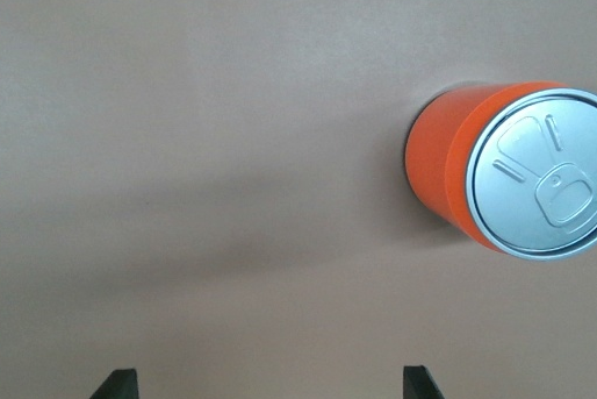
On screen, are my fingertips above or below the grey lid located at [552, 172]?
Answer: below
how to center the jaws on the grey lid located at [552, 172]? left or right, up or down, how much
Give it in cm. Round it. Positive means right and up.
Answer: (+25, +6)
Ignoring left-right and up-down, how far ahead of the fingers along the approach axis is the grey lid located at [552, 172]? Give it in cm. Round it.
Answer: 27
